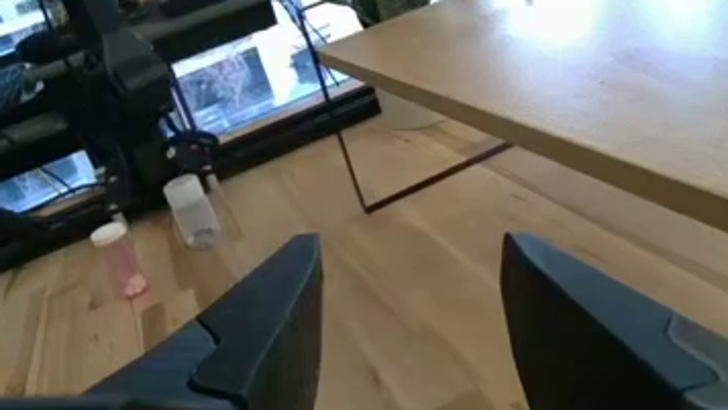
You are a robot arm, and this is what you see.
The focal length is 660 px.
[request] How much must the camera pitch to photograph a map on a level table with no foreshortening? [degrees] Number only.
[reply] 64
